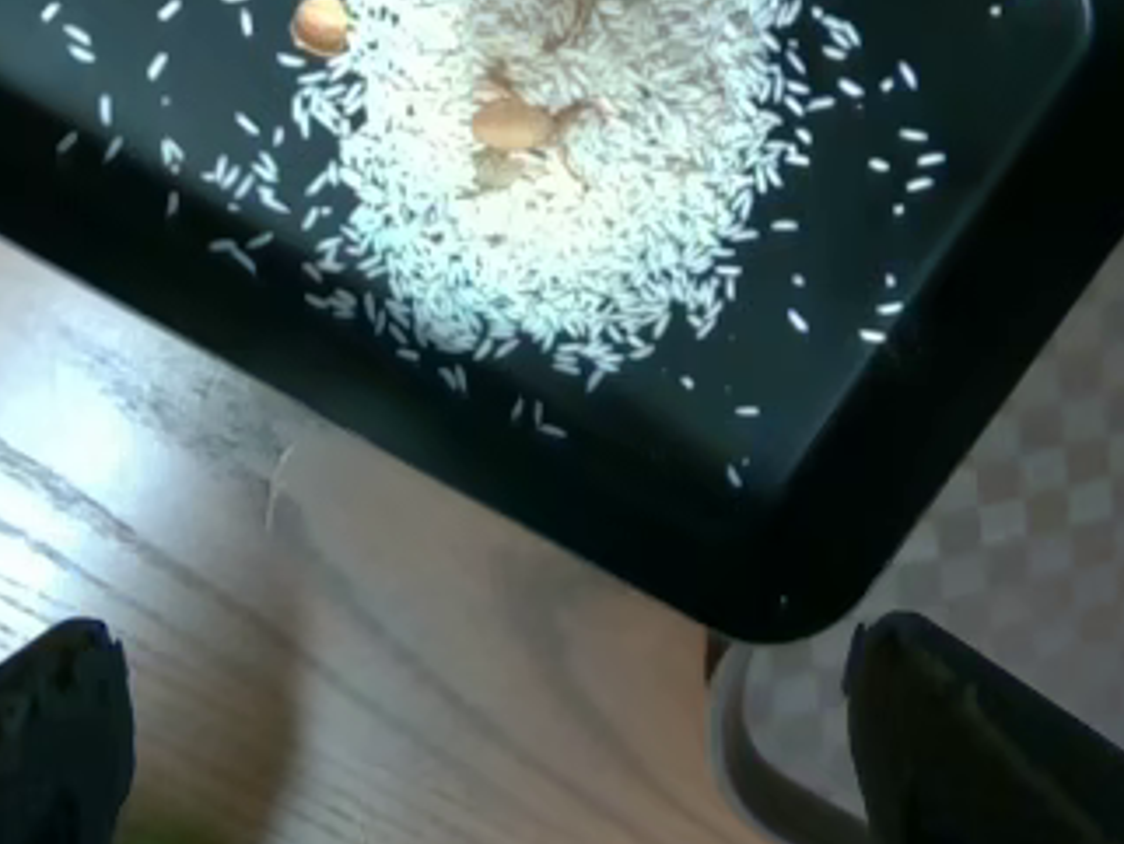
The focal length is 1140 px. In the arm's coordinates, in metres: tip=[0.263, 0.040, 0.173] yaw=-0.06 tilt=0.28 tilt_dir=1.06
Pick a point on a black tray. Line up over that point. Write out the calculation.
Black tray: pixel (1076, 75)
Where the gripper would land: (379, 263)
Gap right in the picture ≈ 0.172 m
Gap up in the picture ≈ 0.047 m
Picture right, in the arm's axes = (cos(yaw), sin(yaw)) = (cos(-0.06), sin(-0.06)) = (0.998, -0.060)
Picture up, in the arm's axes = (-sin(yaw), cos(yaw)) = (0.060, 0.998)
Move = gap right × picture right + gap up × picture up = 0.172 × (0.998, -0.060) + 0.047 × (0.060, 0.998) = (0.174, 0.037) m
Goal = tip + move = (0.263, 0.040) + (0.174, 0.037) = (0.437, 0.077) m
Distance to move = √(0.174² + 0.037²) = 0.178 m
Lined up before the move (within 0.02 m)? 0.178 ≥ 0.02, so no
